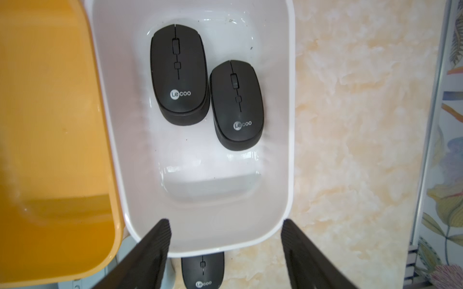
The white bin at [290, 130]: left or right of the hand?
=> Right, as far as I can tell.
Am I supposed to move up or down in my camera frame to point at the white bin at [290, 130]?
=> Shift up, then it points at the white bin at [290, 130].
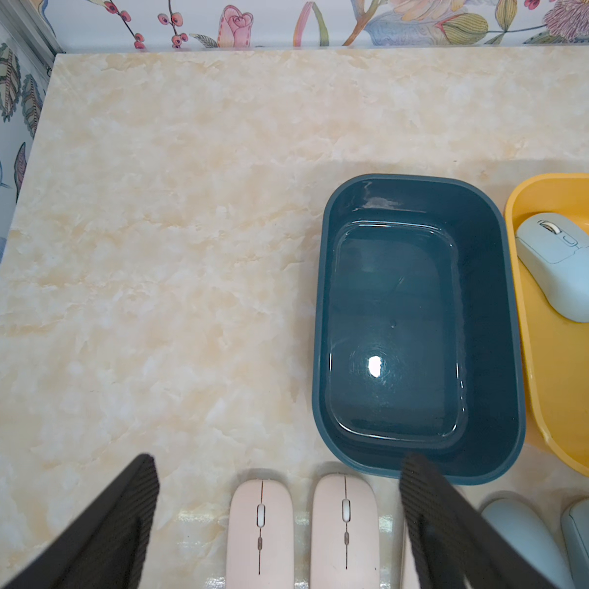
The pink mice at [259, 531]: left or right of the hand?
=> Left, as far as I can tell.
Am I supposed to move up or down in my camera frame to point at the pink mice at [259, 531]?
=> Shift down, then it points at the pink mice at [259, 531].
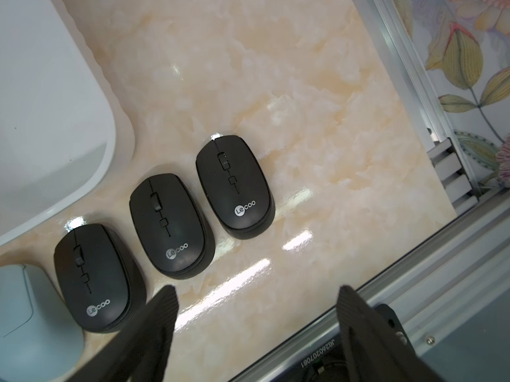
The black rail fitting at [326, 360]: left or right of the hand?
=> Right, as far as I can tell.
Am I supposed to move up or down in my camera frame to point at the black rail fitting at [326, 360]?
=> Shift down, then it points at the black rail fitting at [326, 360].
